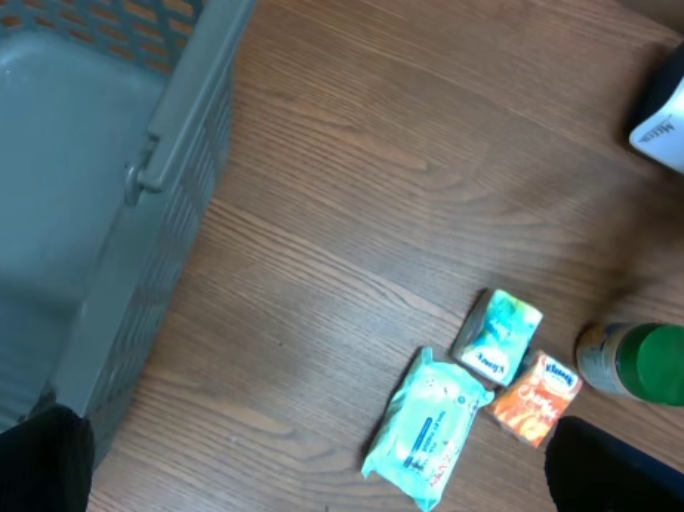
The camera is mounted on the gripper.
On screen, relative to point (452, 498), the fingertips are higher.
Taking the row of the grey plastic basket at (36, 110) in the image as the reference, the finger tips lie below it.
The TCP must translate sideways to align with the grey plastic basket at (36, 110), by 25.0 cm to the left.
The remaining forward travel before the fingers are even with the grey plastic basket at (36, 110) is 37.1 cm.
